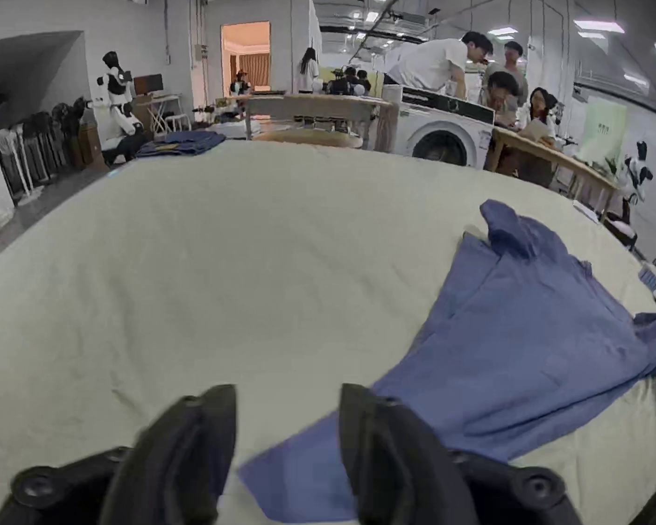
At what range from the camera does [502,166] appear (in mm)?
1955

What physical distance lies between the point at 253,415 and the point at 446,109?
5.122ft

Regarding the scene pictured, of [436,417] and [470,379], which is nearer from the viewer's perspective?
[436,417]

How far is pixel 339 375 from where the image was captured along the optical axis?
0.215 meters

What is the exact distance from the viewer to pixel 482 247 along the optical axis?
1.332 ft

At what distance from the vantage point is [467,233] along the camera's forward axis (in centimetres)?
42.8

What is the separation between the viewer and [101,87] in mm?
1873

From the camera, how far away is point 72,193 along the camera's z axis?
1878 mm

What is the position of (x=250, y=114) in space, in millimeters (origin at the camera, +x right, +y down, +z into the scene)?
(-436, -905, 1410)

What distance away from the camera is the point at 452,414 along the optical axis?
0.619 ft

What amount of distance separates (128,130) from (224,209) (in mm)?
3420

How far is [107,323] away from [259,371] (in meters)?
0.176

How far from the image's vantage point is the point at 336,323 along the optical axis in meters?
0.261

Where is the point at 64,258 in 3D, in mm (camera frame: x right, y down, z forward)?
(-404, -10, 273)

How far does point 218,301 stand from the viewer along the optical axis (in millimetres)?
262

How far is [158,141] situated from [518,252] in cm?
106.1

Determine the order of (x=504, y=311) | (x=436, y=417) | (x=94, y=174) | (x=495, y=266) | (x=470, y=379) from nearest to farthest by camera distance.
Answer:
(x=436, y=417) → (x=470, y=379) → (x=504, y=311) → (x=495, y=266) → (x=94, y=174)

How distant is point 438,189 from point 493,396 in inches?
21.75

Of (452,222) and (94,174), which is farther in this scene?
(94,174)

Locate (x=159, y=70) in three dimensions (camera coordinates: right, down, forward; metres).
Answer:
(-3.276, -4.091, 3.814)

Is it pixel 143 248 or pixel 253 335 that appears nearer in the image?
pixel 253 335

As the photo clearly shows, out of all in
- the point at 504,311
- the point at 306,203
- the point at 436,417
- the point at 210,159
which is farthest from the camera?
the point at 210,159

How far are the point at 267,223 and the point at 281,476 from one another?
0.337 m
